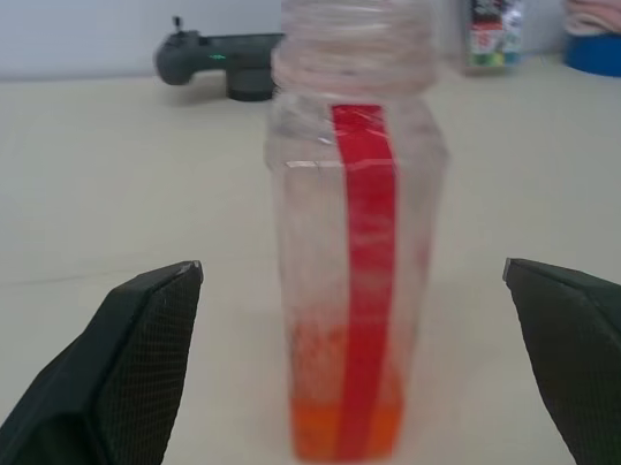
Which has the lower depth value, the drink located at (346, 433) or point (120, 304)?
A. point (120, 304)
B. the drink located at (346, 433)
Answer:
A.
